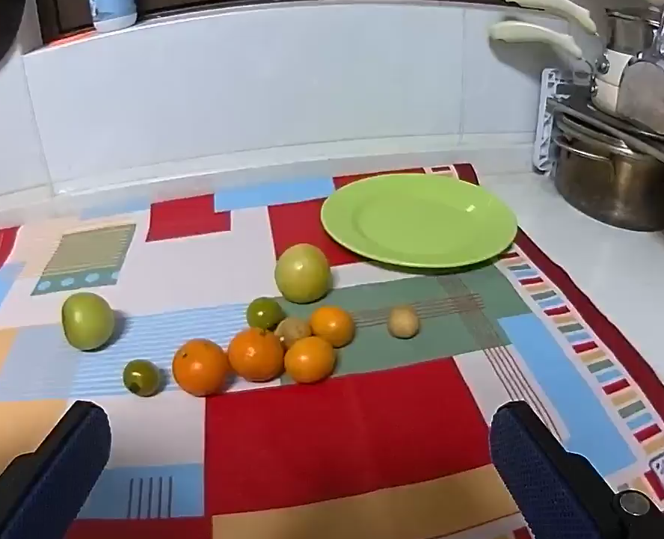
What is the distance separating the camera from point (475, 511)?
0.766 ft

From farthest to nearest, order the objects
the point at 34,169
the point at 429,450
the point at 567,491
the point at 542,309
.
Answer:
1. the point at 34,169
2. the point at 542,309
3. the point at 429,450
4. the point at 567,491

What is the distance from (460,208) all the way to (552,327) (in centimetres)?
21.6

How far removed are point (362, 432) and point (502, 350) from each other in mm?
136

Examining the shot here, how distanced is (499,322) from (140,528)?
0.316 metres

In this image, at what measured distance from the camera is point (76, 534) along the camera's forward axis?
0.214 m

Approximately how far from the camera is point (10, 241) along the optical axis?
1.709 feet

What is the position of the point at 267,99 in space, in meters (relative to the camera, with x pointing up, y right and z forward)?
(0.217, -0.081, 0.557)

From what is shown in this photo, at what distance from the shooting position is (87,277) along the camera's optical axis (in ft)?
1.487

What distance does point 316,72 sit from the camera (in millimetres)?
550

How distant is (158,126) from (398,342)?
0.410 m

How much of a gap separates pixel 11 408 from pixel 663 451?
496 mm

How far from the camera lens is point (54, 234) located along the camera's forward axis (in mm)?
536

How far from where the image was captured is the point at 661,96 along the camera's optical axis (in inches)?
15.47

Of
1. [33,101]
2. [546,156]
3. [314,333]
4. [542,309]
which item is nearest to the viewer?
[314,333]

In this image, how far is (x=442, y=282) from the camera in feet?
1.407

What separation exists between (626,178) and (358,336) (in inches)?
15.59

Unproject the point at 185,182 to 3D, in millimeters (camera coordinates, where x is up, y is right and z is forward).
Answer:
(115, -191, 575)

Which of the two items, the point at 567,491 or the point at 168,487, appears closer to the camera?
the point at 567,491

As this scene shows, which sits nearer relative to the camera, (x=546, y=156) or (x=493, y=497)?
(x=493, y=497)

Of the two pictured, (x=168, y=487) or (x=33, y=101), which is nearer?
(x=168, y=487)

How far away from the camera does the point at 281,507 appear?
0.243 meters

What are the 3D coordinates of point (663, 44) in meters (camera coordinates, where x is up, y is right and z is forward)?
(0.253, 0.385, 0.378)
